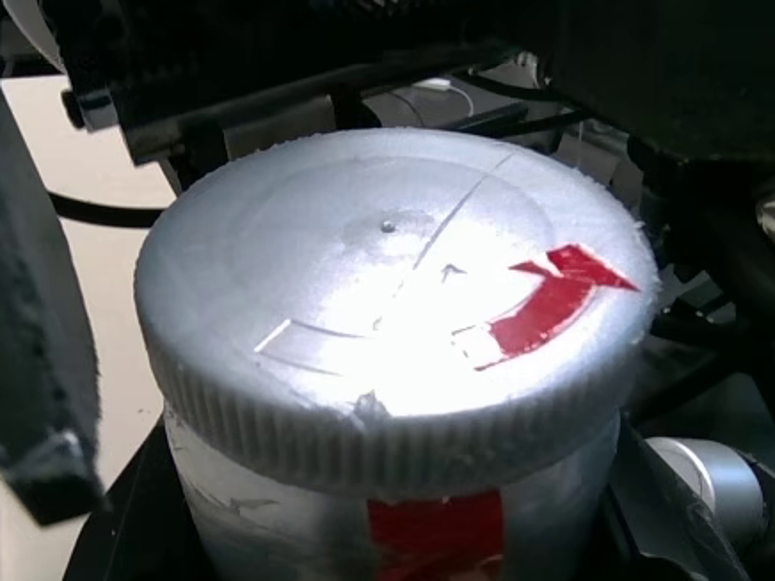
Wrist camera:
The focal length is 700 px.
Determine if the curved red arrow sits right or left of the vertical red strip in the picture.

right

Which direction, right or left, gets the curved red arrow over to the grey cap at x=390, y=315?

left

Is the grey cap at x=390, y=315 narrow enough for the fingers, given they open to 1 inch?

no

